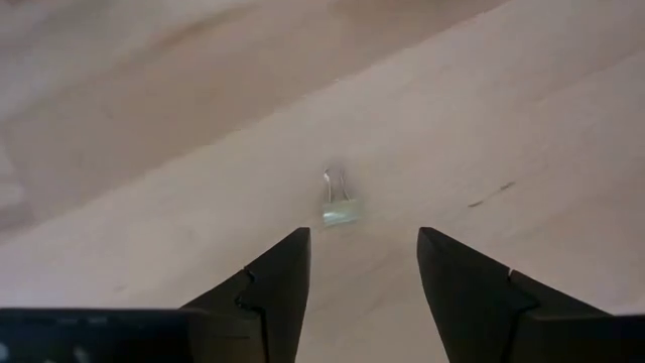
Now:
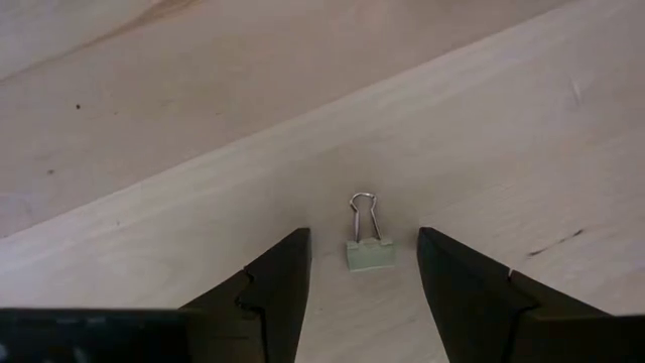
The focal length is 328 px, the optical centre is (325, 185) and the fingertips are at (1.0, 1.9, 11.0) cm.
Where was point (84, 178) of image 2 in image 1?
[109, 169]
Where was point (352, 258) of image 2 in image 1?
[327, 217]
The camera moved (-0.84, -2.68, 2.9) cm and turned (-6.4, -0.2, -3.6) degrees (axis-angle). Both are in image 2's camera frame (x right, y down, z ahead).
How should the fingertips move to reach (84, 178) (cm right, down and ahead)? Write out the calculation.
Match in image 1: (109, 169)
Lens distortion: small
Corrected for the turn = (109, 169) rotated by (6.4, 0.2, 3.6) degrees = (110, 118)
Disparity in y = 118 − 178 = -60 px
Pixels from centre = 118 − 185 = -67 px
Depth = (focal length × move down − pixels from centre × move ahead) ÷ disparity = (328 × (-2.68) − (-67) × 2.9) ÷ (-60) = (-879.04 − (-194.3)) ÷ (-60) = -684.74 ÷ (-60) = 11.4 cm
Right of the camera = (x − centre x) × depth ÷ focal length = (84 − 325) × 11.4 ÷ 328 = -8.4 cm
Down from the camera = (y − centre y) × depth ÷ focal length = (178 − 185) × 11.4 ÷ 328 = -0.2 cm
From the fingertips = (right, down, depth) − fingertips = (-8.4, -0.2, 11.4) − (1.0, 1.9, 11.0) = (-9.4, -2.1, 0.4) cm
Would closing now pinch that exact spot? no
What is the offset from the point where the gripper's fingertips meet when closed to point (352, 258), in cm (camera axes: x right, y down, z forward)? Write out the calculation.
Match in image 1: (327, 217)
Lens distortion: small
Corrected for the turn = (327, 217) rotated by (6.4, 0.2, 3.6) degrees = (327, 180)
Disparity in y = 180 − 258 = -78 px
Pixels from centre = 180 − 185 = -5 px
Depth = (focal length × move down − pixels from centre × move ahead) ÷ disparity = (328 × (-2.68) − (-5) × 2.9) ÷ (-78) = (-879.04 − (-14.5)) ÷ (-78) = -864.54 ÷ (-78) = 11.1 cm
Right of the camera = (x − centre x) × depth ÷ focal length = (352 − 325) × 11.1 ÷ 328 = 0.9 cm
Down from the camera = (y − centre y) × depth ÷ focal length = (258 − 185) × 11.1 ÷ 328 = 2.5 cm
From the fingertips = (right, down, depth) − fingertips = (0.9, 2.5, 11.1) − (1.0, 1.9, 11.0) = (-0.1, 0.6, 0.1) cm
Would closing now pinch that exact spot? yes
